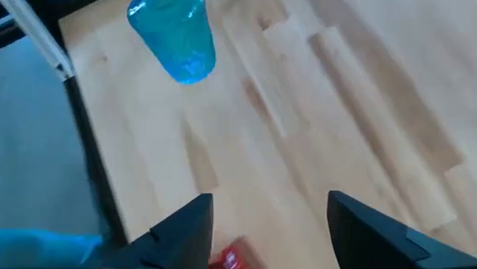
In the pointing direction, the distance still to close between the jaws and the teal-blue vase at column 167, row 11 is 0.17 m.
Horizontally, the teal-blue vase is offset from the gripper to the left.
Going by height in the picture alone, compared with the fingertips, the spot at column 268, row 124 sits higher.
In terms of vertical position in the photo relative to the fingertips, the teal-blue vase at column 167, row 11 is further up.
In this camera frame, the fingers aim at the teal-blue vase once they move up.
